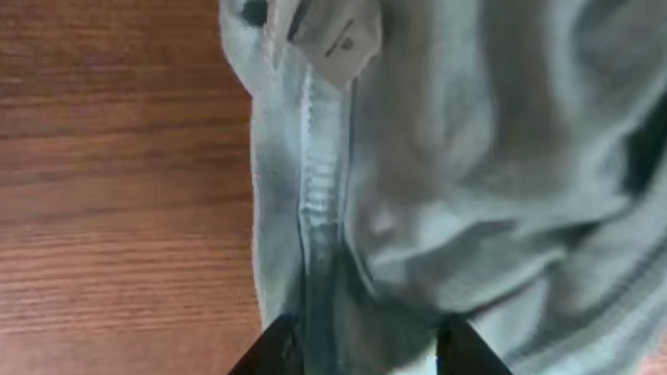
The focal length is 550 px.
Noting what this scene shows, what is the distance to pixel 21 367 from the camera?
14.9cm

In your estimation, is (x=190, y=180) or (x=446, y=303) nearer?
(x=446, y=303)

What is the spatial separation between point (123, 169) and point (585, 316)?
0.375ft

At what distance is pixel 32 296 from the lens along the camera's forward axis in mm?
146

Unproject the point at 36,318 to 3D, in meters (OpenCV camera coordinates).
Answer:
(-0.076, 0.033, 0.147)

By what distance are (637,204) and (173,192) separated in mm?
110

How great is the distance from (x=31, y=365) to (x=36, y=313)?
0.01m

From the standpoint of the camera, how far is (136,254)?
147 millimetres

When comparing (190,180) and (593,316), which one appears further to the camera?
(190,180)

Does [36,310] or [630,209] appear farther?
[36,310]

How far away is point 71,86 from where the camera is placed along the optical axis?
0.14 meters

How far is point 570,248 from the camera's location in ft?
0.36

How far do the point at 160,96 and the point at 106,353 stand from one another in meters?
0.07

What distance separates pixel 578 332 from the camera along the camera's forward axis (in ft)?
0.37

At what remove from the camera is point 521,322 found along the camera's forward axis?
11.4cm

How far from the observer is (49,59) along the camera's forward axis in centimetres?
13.5

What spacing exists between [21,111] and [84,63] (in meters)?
0.02

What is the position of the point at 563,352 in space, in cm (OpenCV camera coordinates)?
(4.8, 3.5, 11.3)

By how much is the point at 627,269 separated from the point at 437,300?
3.9 centimetres

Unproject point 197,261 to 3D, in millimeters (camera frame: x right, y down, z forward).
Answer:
(-36, 19, 150)

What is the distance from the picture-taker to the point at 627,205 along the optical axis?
0.10m
